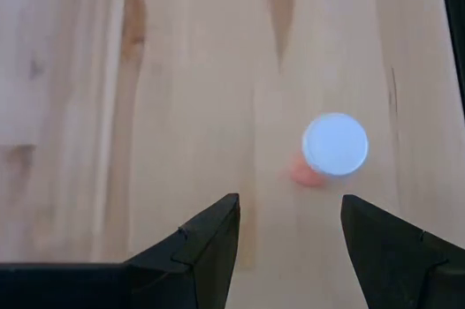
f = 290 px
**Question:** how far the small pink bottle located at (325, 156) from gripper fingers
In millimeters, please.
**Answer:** 24

